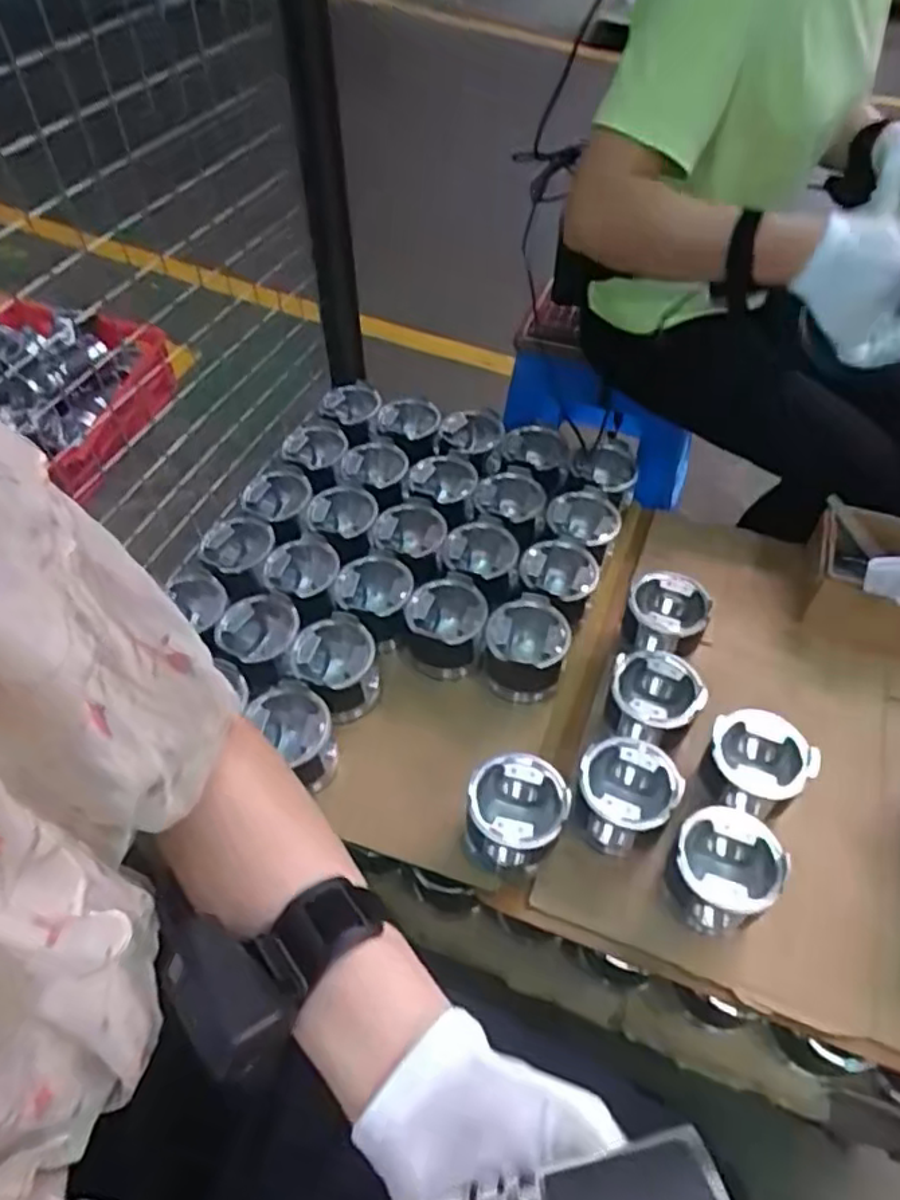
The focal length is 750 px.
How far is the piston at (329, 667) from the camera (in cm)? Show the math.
Edge pixels: (302, 629), (374, 705)
Real size ~ 12.5 cm
Size in the image = sqrt((374 - 302)**2 + (705 - 629)**2) = 105 px
Distance = focal length * real size / size in the image = 750 * 12.5 / 105 = 89.3 cm
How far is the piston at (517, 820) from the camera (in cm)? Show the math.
Edge pixels: (517, 753), (517, 872)
Real size ~ 12.4 cm
Size in the image = 872 - 753 = 119 px
Distance = focal length * real size / size in the image = 750 * 12.4 / 119 = 78.2 cm
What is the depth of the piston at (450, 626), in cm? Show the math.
Edge pixels: (451, 573), (451, 679)
Real size ~ 13.2 cm
Size in the image = 679 - 573 = 106 px
Distance = focal length * real size / size in the image = 750 * 13.2 / 106 = 93.4 cm
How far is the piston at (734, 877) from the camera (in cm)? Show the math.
Edge pixels: (720, 805), (720, 935)
Real size ~ 13.0 cm
Size in the image = 935 - 805 = 130 px
Distance = focal length * real size / size in the image = 750 * 13.0 / 130 = 75.0 cm
